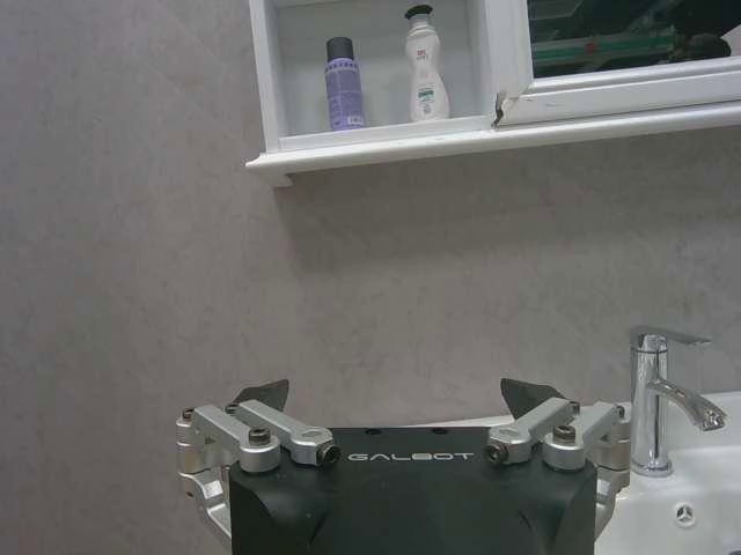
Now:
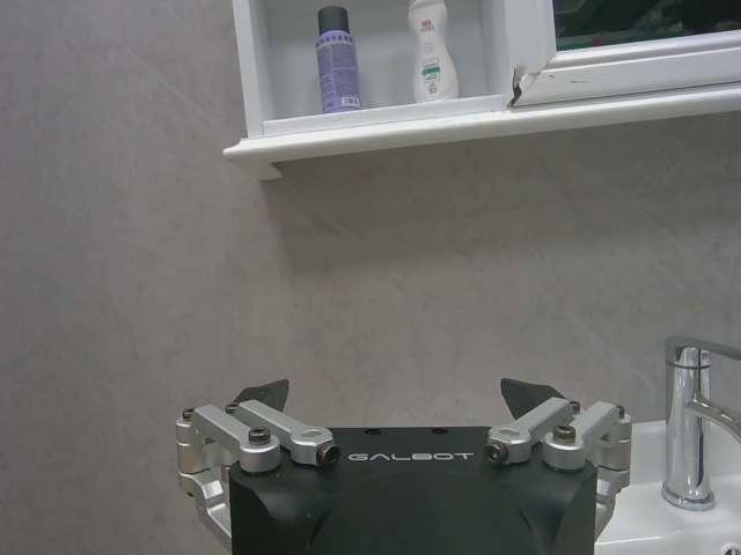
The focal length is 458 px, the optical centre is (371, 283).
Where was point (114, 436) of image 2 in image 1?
[140, 418]
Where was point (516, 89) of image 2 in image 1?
[499, 111]
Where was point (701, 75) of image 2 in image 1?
[656, 101]
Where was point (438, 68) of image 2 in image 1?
[431, 92]
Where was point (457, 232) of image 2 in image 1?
[449, 235]
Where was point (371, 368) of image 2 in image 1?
[372, 356]
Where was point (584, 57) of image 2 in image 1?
[557, 84]
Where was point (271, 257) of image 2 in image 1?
[283, 256]
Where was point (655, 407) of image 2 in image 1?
[624, 389]
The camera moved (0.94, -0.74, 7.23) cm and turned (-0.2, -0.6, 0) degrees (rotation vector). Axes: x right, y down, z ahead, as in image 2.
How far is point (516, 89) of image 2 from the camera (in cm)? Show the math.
Match in image 1: (499, 111)
Lens distortion: small
With the camera's turn undone = (499, 111) rotated by (0.2, 0.6, 0) degrees = (504, 109)
Disparity in y = 109 - 89 = 20 px
Pixels from centre = 109 - 283 = -174 px
Depth = (focal length · move down - pixels from centre · move ahead) / disparity = (458 · (-0.74) - (-174) · 7.23) / 20 = (-338.92 - (-1258.02)) / 20 = 919.1 / 20 = 46.0 cm
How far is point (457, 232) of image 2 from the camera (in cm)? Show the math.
Match in image 1: (449, 235)
Lens distortion: small
With the camera's turn undone = (449, 235) rotated by (0.2, 0.6, 0) degrees = (454, 233)
Disparity in x = 454 - 457 = -3 px, too small to triangulate
Depth ≈ 58.9 cm
